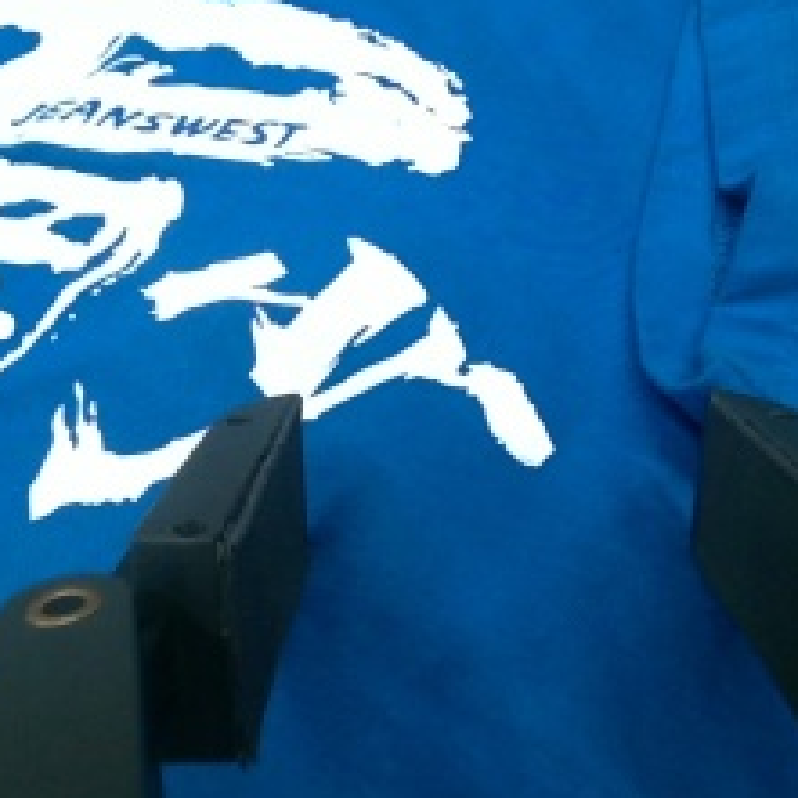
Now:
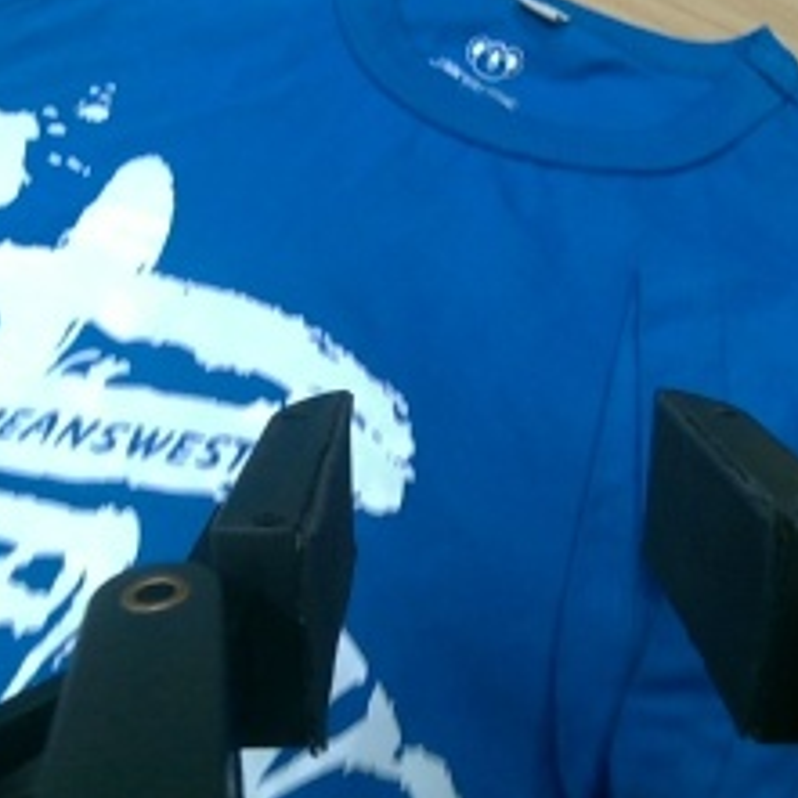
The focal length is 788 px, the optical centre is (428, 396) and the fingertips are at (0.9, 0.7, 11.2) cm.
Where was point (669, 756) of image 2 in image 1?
[765, 360]
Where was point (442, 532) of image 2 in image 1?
[503, 180]
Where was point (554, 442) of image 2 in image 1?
[618, 106]
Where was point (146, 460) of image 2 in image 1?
[190, 138]
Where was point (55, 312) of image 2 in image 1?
[99, 30]
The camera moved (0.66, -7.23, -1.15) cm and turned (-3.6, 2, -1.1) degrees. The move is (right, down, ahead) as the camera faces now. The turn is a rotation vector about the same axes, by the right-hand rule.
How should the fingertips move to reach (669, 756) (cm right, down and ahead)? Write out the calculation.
In image 1: (765, 360)
Lens distortion: small
With the camera's turn undone = (765, 360) rotated by (3.6, -2, 1.1) degrees = (735, 317)
Parallax in y = 317 - 756 = -439 px
Pixels from centre = 317 - 396 = -79 px
Depth = (focal length × move down - pixels from centre × move ahead) / parallax = (788 × (-7.23) - (-79) × (-1.15)) / (-439) = (-5697.24 - 90.85) / (-439) = -5788.09 / (-439) = 13.2 cm
Right of the camera = (x - centre x) × depth / focal length = (669 - 428) × 13.2 / 788 = 4.0 cm
Down from the camera = (y - centre y) × depth / focal length = (756 - 396) × 13.2 / 788 = 6.0 cm
Offset = (right, down, depth) - fingertips = (4.0, 6.0, 13.2) - (0.9, 0.7, 11.2) = (3.1, 5.3, 2.0) cm
Between the fingers? no
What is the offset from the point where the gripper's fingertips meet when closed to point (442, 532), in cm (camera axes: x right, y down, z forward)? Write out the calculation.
In image 1: (503, 180)
Lens distortion: small
With the camera's turn undone = (503, 180) rotated by (3.6, -2, 1.1) degrees = (481, 128)
Parallax in y = 128 - 532 = -404 px
Pixels from centre = 128 - 396 = -268 px
Depth = (focal length × move down - pixels from centre × move ahead) / parallax = (788 × (-7.23) - (-268) × (-1.15)) / (-404) = (-5697.24 - 308.2) / (-404) = -6005.44 / (-404) = 14.9 cm
Right of the camera = (x - centre x) × depth / focal length = (442 - 428) × 14.9 / 788 = 0.3 cm
Down from the camera = (y - centre y) × depth / focal length = (532 - 396) × 14.9 / 788 = 2.6 cm
Offset = (right, down, depth) - fingertips = (0.3, 2.6, 14.9) - (0.9, 0.7, 11.2) = (-0.6, 1.9, 3.7) cm
Between the fingers? no
